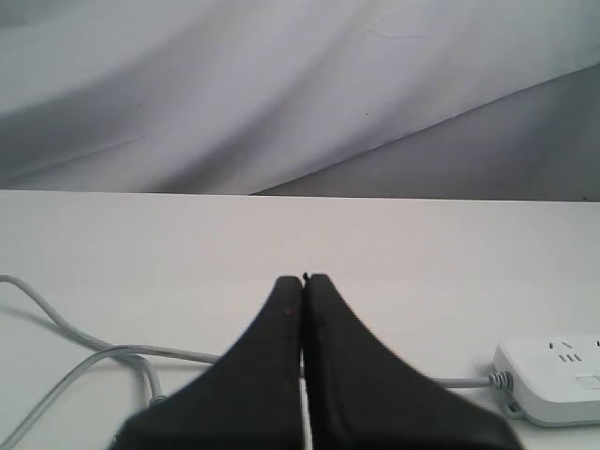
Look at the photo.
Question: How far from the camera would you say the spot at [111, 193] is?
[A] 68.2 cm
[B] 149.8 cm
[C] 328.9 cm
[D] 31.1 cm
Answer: A

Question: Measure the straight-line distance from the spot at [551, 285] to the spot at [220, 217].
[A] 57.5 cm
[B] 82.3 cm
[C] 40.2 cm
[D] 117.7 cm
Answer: C

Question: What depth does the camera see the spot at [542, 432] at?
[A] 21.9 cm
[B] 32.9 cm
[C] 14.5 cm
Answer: B

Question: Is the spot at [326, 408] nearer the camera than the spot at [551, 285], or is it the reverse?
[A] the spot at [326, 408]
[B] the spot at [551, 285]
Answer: A

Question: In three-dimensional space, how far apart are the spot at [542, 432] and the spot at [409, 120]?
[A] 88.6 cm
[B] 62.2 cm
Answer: B

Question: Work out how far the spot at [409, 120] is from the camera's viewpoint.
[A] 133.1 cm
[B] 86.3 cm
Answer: B

